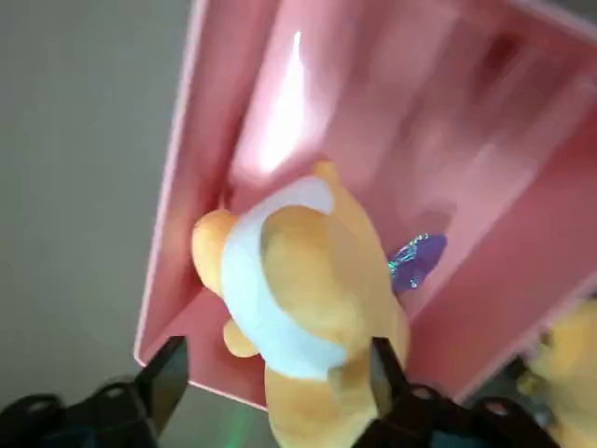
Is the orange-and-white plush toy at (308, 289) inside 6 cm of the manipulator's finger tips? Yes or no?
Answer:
Yes.
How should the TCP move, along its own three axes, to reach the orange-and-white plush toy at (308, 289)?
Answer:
Right by 1.2 cm / up by 2.1 cm / forward by 1.4 cm.
